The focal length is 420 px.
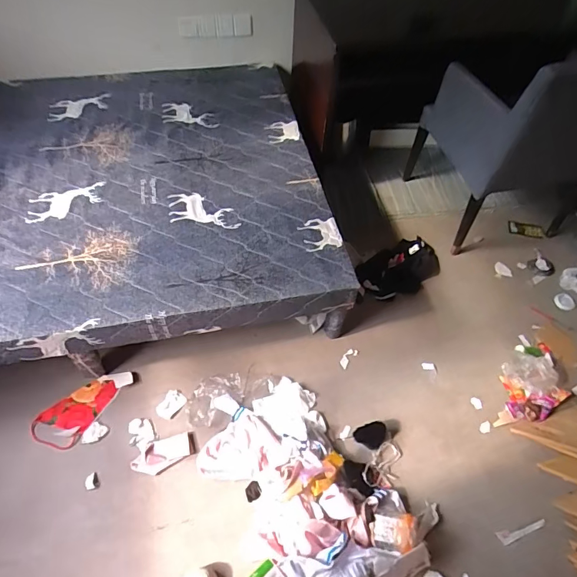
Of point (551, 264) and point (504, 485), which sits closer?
point (504, 485)

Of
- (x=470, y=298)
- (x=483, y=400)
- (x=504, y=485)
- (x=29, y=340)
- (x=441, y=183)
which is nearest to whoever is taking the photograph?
(x=29, y=340)

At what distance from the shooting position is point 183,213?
5.323ft

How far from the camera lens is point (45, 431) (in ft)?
4.811

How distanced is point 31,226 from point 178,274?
1.972ft

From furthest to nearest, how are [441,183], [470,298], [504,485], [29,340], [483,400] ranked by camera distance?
1. [441,183]
2. [470,298]
3. [483,400]
4. [504,485]
5. [29,340]

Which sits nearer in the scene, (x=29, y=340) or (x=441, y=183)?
(x=29, y=340)

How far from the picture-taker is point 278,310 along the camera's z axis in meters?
1.446

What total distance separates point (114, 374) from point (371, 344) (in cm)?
101.5

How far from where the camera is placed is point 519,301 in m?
1.948

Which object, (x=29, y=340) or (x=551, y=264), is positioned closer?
(x=29, y=340)

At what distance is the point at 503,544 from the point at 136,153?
1951 mm

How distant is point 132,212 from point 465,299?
1.470m

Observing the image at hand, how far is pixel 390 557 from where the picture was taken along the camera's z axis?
1199 millimetres

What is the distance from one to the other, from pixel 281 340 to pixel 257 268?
0.405 meters

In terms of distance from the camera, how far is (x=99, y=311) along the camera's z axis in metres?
1.339

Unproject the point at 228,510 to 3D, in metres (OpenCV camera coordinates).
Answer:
(-0.190, 0.697, 1.327)

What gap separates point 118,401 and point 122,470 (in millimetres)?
245

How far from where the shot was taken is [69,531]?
129.9 cm

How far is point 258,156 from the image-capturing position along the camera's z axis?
73.42 inches

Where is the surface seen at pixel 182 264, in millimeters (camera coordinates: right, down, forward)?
(-371, -83, 1474)

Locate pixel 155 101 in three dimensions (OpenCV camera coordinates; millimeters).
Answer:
(-603, -849, 1917)

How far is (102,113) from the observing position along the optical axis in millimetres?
1913
